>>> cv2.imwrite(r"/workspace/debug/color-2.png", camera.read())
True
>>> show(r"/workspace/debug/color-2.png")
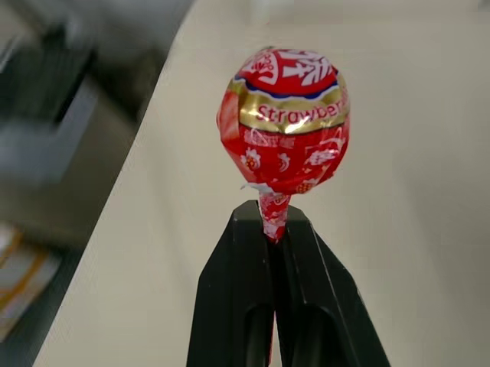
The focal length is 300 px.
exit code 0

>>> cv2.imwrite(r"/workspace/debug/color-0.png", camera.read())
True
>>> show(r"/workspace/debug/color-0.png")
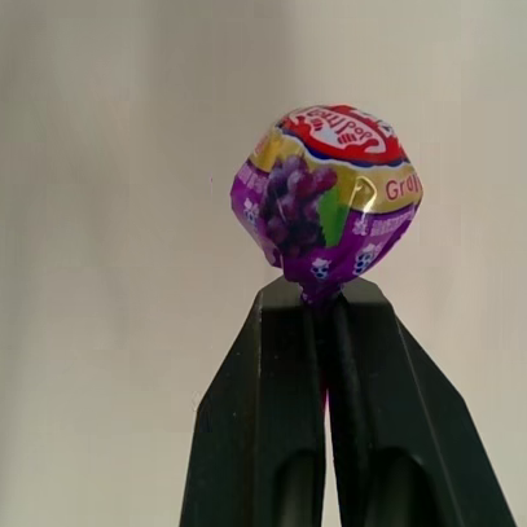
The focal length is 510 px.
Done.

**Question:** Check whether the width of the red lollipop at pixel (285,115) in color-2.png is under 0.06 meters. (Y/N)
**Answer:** Y

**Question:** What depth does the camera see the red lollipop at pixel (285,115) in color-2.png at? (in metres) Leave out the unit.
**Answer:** 0.061

